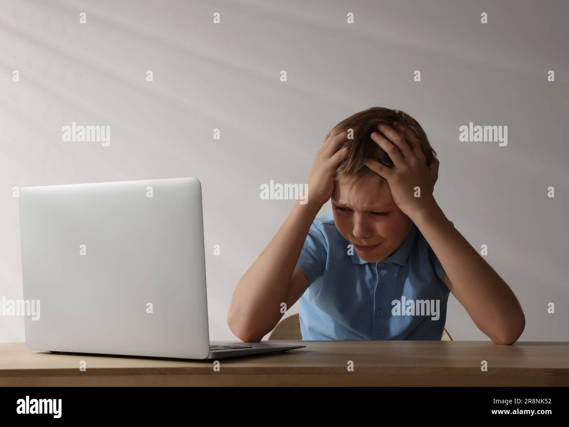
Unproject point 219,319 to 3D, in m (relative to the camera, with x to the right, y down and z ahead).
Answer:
(-0.31, 0.50, 2.51)

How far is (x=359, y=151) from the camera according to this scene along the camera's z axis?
1087 mm

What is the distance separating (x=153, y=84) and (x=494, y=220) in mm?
1706

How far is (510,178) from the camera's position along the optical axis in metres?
2.34

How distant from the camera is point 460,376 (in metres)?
0.67

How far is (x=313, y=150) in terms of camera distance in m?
2.46

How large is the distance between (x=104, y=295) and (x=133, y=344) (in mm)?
83

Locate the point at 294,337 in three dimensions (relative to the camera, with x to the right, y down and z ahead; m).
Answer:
(0.03, 0.34, 1.46)

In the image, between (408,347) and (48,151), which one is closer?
(408,347)

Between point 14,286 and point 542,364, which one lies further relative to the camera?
point 14,286

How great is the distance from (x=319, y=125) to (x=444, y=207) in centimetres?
68

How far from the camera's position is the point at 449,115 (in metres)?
2.38

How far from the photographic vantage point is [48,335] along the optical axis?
2.79 ft

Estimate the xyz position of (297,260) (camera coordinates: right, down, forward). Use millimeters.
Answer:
(27, 100, 1125)

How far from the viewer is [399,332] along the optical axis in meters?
1.22

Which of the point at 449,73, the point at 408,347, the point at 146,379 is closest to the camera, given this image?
the point at 146,379

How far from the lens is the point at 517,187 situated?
7.69 ft

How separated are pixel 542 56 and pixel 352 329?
1763 mm

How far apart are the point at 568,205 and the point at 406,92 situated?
34.0 inches

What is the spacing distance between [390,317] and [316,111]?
141 cm

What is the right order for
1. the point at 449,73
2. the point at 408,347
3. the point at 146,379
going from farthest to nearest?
the point at 449,73
the point at 408,347
the point at 146,379

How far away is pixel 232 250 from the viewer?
248 cm

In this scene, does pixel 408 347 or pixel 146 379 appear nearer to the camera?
pixel 146 379
